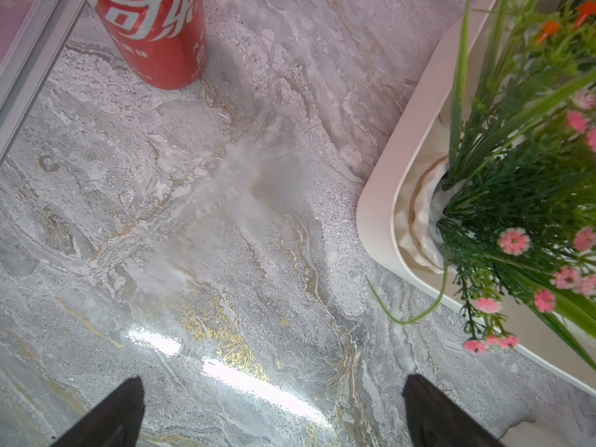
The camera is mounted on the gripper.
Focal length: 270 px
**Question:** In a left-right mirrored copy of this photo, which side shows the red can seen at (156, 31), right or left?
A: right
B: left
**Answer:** A: right

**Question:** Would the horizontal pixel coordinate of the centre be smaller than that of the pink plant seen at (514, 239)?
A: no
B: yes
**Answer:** B: yes

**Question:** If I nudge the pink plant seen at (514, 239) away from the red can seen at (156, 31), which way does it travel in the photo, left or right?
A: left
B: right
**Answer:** B: right

